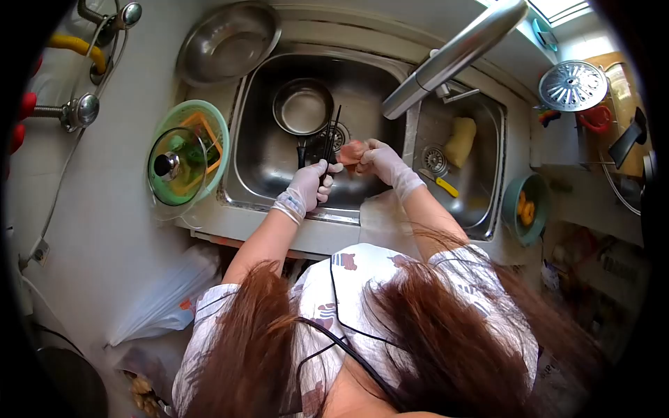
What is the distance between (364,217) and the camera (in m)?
0.493

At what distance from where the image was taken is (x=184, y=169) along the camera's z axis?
1.312 feet

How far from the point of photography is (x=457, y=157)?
1.899ft

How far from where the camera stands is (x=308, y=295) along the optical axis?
254mm

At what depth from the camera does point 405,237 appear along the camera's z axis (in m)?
0.476

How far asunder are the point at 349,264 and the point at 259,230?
175 mm

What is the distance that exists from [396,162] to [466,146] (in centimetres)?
35.9

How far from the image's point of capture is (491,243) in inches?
19.99

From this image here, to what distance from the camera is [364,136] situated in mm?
647

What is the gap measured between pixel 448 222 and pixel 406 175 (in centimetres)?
12.3

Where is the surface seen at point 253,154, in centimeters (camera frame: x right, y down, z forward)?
(-21.5, -14.2, 56.7)

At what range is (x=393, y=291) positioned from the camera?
220 mm

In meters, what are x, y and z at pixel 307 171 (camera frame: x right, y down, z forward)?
(-0.044, -0.063, 0.409)

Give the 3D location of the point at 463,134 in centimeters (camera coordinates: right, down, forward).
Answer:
(43.3, -22.7, 57.0)

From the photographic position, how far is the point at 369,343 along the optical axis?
0.539 ft
